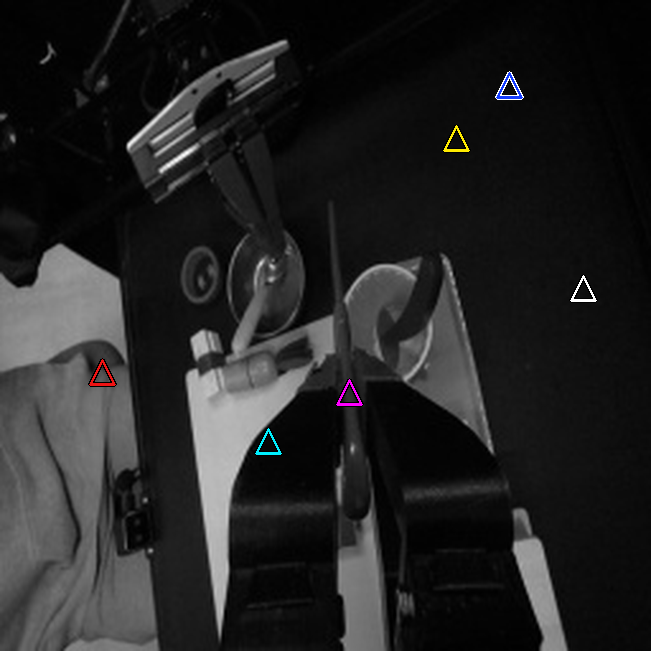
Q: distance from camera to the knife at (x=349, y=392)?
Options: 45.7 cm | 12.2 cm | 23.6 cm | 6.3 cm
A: 12.2 cm
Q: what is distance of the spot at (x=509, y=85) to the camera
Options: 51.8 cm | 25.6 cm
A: 51.8 cm
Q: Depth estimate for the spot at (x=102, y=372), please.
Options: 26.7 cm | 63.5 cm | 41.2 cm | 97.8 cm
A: 97.8 cm
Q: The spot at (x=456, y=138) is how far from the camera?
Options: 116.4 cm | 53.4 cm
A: 53.4 cm
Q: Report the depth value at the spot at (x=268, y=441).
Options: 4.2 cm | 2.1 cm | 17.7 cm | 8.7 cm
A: 8.7 cm
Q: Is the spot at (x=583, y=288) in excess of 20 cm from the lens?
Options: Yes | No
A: Yes
